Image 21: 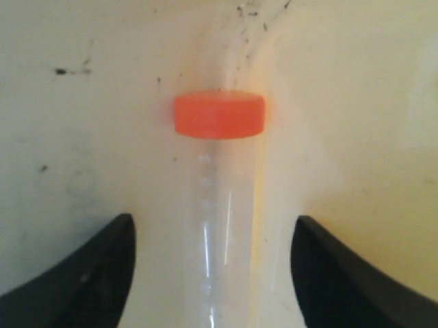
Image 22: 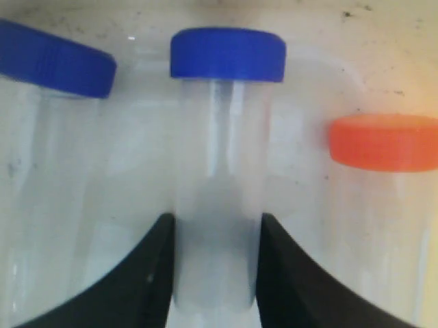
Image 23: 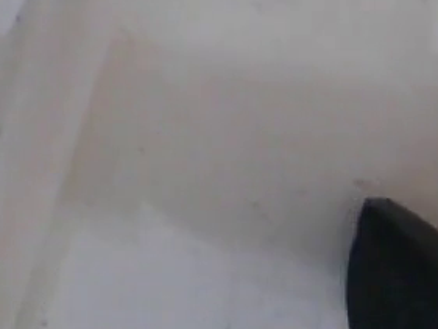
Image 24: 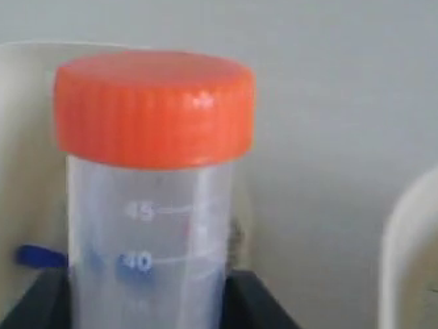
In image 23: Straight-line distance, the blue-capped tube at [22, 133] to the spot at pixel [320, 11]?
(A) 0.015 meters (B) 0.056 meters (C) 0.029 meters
B
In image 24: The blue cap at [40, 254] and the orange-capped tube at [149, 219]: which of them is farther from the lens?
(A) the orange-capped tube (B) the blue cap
B
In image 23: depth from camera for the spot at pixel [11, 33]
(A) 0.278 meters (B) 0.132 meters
B
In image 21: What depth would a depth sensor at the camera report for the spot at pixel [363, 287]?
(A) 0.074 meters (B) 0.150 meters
A
